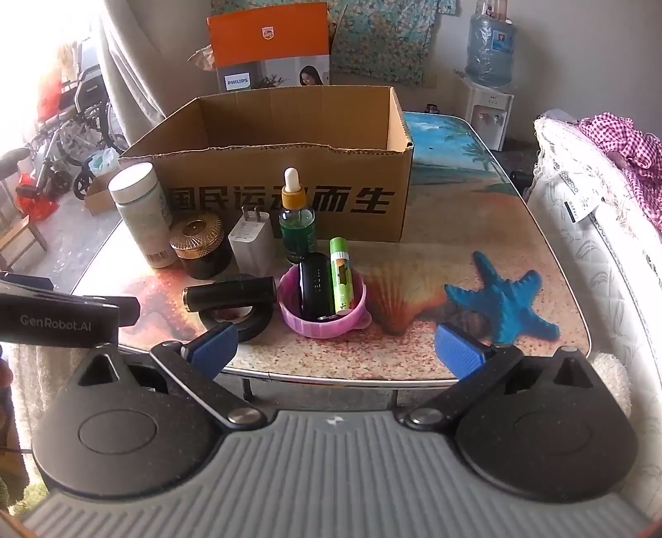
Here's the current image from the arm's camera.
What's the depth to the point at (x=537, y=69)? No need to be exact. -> About 134 cm.
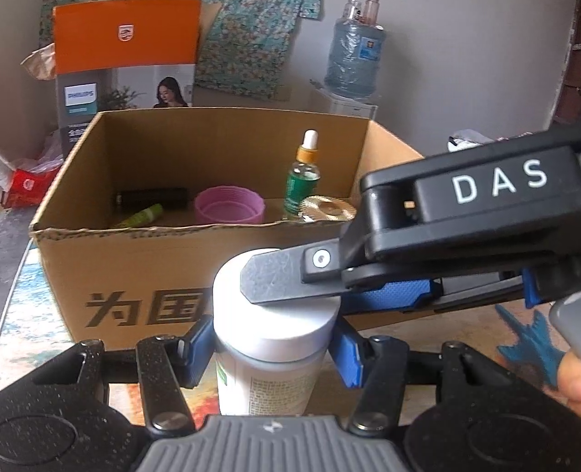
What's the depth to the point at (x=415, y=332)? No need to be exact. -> About 28 cm.
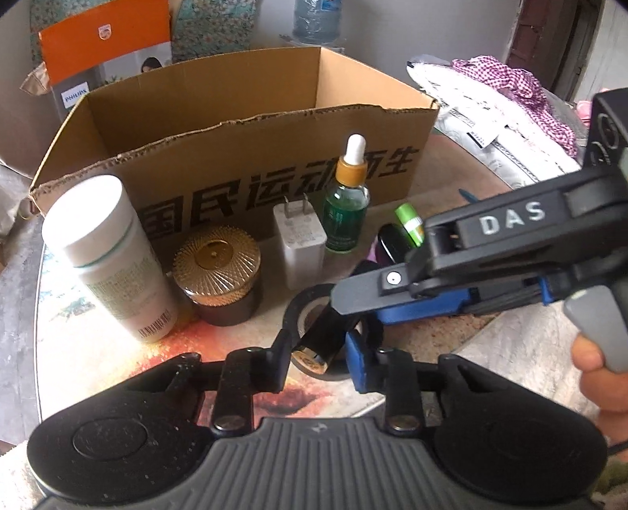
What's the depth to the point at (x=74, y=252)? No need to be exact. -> About 11 cm.
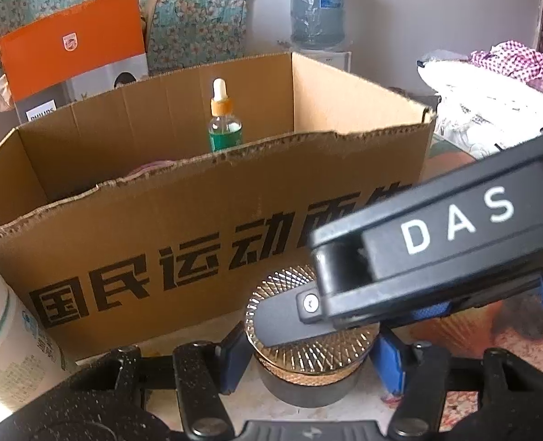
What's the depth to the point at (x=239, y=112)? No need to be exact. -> About 37 cm.
